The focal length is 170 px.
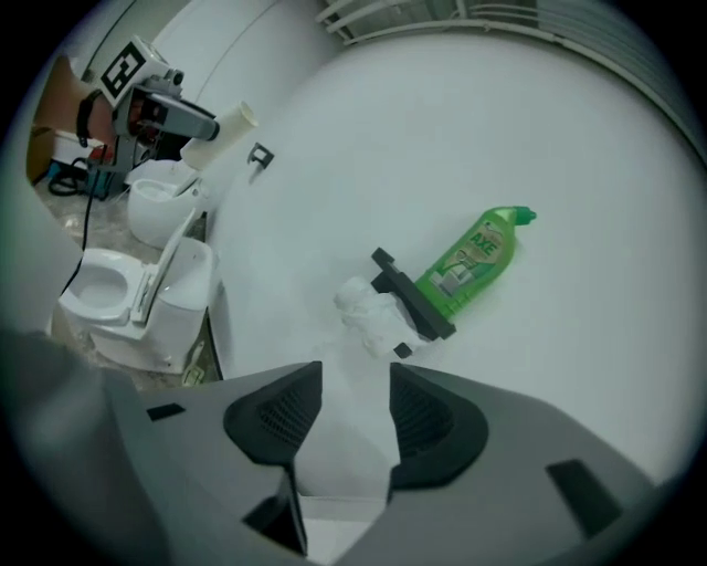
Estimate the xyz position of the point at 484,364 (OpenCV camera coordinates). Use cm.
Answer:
(21.9, 14.3, 22.3)

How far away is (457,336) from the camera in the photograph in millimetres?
255

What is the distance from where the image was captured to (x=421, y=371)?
0.249 feet

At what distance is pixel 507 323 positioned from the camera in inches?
8.48

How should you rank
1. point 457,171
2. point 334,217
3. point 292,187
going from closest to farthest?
point 457,171
point 334,217
point 292,187

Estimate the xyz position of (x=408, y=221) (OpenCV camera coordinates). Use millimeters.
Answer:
(113, -124, 335)

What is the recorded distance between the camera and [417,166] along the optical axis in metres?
0.340

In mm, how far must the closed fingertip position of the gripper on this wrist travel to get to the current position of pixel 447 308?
190

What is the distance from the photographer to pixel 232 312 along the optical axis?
70.5cm

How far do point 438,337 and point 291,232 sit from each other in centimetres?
52.8

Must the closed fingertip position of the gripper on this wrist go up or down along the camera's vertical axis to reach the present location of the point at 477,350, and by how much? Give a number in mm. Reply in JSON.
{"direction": "down", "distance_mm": 68}

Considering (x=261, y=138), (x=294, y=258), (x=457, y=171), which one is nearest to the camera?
(x=457, y=171)

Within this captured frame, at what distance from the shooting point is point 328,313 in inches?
15.86

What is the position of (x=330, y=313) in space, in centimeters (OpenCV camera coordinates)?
(-5.9, 8.1, 39.8)

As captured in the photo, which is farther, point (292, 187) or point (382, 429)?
point (292, 187)

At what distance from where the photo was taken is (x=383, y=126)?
41.3 centimetres

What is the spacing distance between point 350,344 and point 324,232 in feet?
0.998

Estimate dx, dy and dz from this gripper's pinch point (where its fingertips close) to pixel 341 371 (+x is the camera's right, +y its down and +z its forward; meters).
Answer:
(-0.024, 0.160, 0.251)

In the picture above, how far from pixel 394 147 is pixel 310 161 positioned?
0.358 m

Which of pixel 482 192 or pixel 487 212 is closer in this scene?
pixel 487 212

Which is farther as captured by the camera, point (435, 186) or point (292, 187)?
point (292, 187)

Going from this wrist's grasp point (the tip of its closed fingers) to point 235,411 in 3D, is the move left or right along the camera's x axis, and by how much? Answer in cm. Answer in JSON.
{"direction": "left", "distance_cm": 3.3}

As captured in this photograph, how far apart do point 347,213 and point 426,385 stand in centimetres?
42.7

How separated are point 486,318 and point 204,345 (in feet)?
4.427

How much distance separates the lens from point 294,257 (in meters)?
0.508

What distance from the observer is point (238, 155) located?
131.7 cm

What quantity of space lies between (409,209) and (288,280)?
0.397 m
